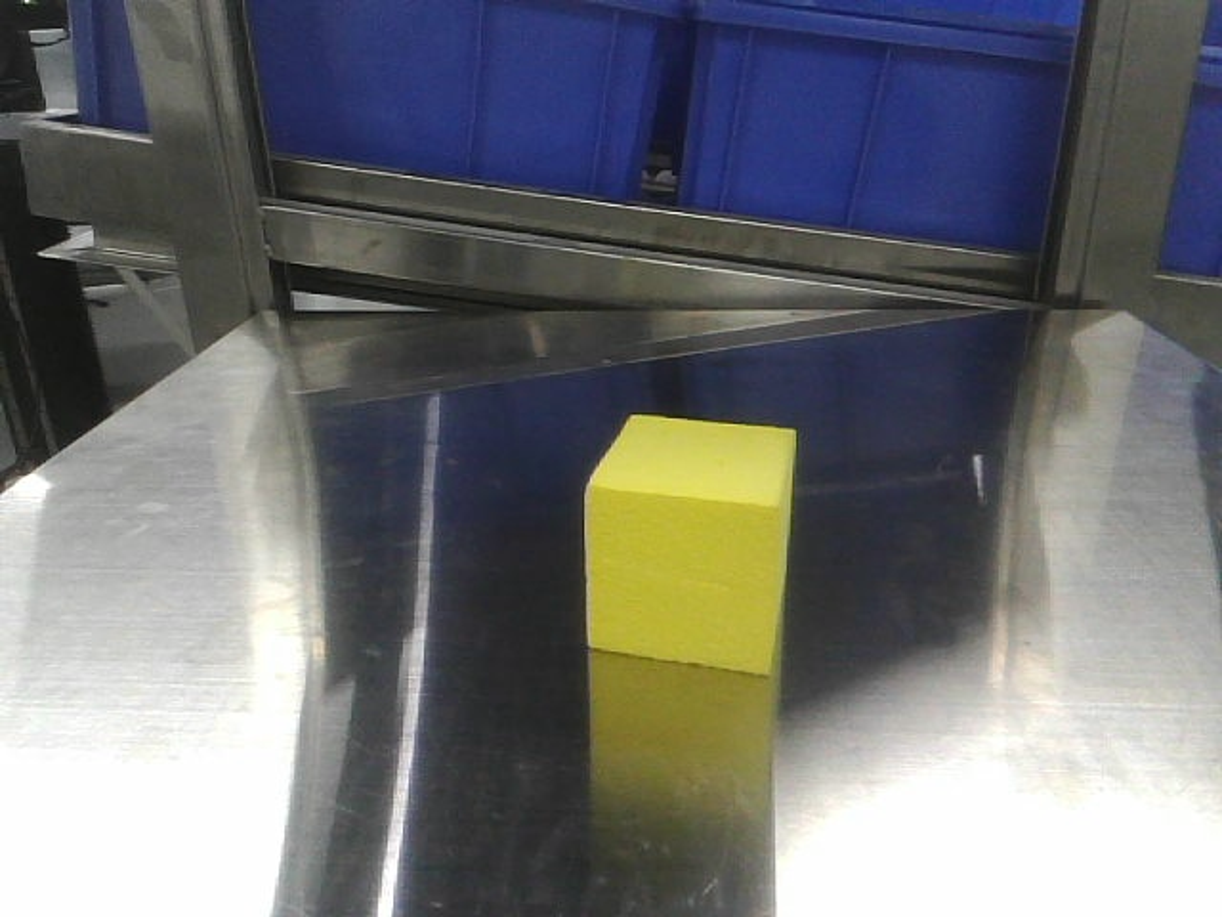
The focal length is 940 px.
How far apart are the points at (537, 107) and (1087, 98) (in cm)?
39.3
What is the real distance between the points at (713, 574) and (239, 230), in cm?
53.3
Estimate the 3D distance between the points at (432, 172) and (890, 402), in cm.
41.9
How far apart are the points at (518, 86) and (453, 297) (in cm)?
17.1
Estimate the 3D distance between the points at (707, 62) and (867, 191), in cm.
15.7
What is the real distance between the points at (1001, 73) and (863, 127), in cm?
10.2
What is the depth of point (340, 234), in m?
0.68
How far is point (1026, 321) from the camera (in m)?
0.71
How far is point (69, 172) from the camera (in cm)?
71.5
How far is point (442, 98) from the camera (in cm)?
73.6
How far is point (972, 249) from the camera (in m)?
0.73
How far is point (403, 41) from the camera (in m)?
0.72
